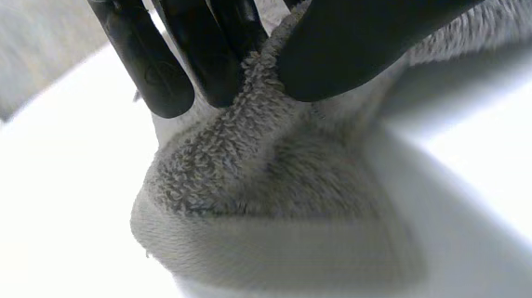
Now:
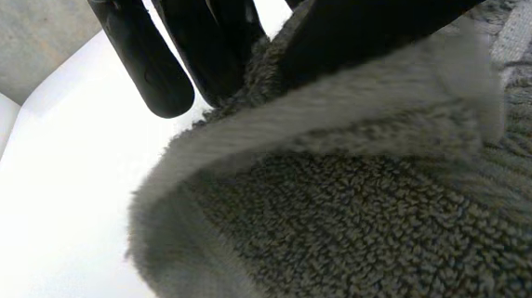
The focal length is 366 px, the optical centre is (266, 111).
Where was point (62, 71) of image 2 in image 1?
[47, 93]
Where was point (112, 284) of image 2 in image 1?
[53, 243]
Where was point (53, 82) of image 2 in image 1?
[38, 102]
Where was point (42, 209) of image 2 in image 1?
[12, 199]
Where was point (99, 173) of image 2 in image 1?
[60, 170]
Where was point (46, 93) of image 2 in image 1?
[31, 111]
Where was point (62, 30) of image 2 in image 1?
[51, 58]
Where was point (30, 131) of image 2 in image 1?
[12, 142]
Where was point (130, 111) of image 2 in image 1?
[92, 125]
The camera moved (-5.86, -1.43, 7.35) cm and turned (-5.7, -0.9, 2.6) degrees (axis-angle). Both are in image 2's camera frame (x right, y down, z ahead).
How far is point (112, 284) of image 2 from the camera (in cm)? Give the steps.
In image 1: (53, 243)
Lens distortion: small
Corrected for the turn = (53, 243) rotated by (5.7, 0.9, -2.6) degrees = (72, 211)
Shift in y = 211 - 284 = -73 px
Pixels from centre = 211 - 111 = 100 px
Depth = (focal length · move down - pixels from centre · move ahead) / shift = (366 · (-1.43) - 100 · 7.35) / (-73) = (-523.38 - 735) / (-73) = -1258.38 / (-73) = 17.2 cm
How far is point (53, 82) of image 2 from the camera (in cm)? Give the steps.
In image 1: (38, 102)
Lens distortion: small
Corrected for the turn = (38, 102) rotated by (5.7, 0.9, -2.6) degrees = (44, 76)
Shift in x = 44 - 53 = -9 px, too small to triangulate
Depth ≈ 48.8 cm
